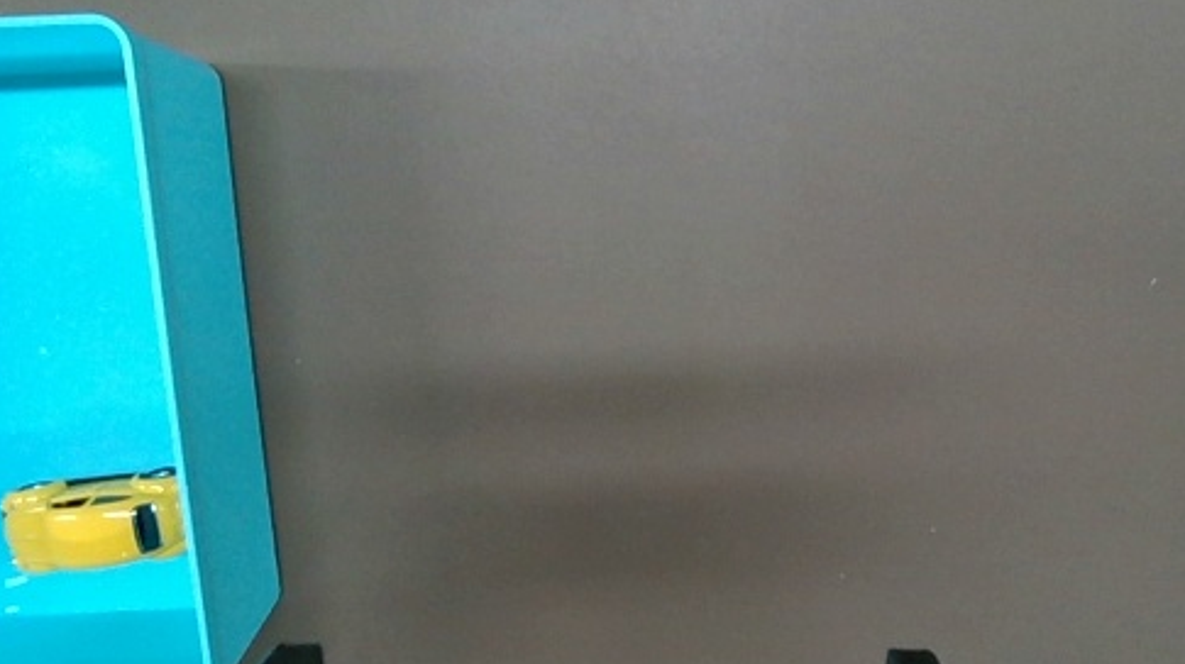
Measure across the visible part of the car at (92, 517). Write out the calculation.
Actual span ≈ 4.9 cm
Edges: (89, 480), (98, 570)
Apparent span = sqrt((98 - 89)^2 + (570 - 480)^2) = 90 px
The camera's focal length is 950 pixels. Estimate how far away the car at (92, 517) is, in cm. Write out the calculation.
Depth = focal length * actual span / apparent span = 950 * 4.9 / 90 = 51.7 cm
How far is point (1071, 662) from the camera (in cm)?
55.0
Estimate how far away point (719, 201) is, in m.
0.504
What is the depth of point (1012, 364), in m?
0.520
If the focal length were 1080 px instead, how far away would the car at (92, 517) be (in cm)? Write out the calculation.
Depth = focal length * actual span / apparent span = 1080 * 4.9 / 90 = 58.8 cm
